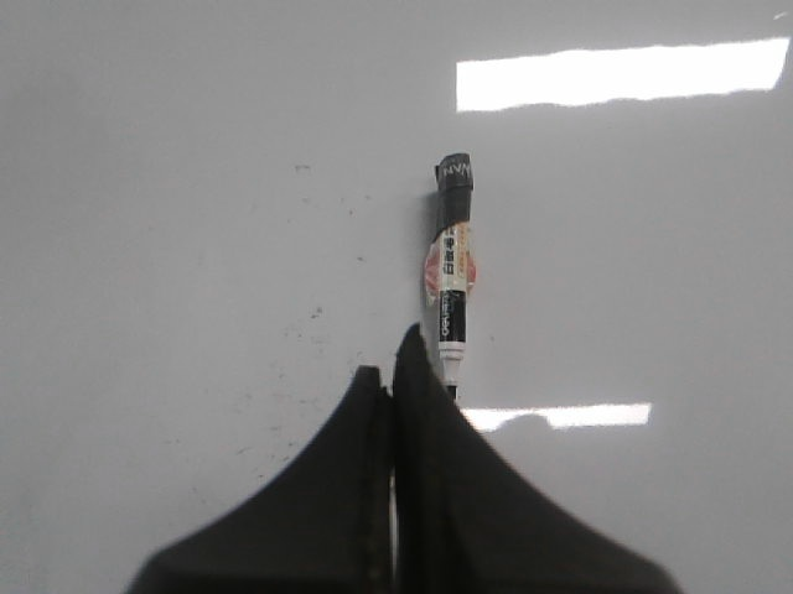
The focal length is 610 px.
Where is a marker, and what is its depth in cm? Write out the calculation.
Location: (452, 173)
Opposite edges: (453, 155), (456, 391)
Span in pixels = √((456 − 453)² + (391 − 155)²) = 236 px
Actual span ≈ 13.4 cm
Depth = focal length × actual span / span in pixels = 610 × 13.4 / 236 = 34.6 cm
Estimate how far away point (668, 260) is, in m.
0.359
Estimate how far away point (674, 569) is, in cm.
31.2
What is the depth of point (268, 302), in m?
0.355
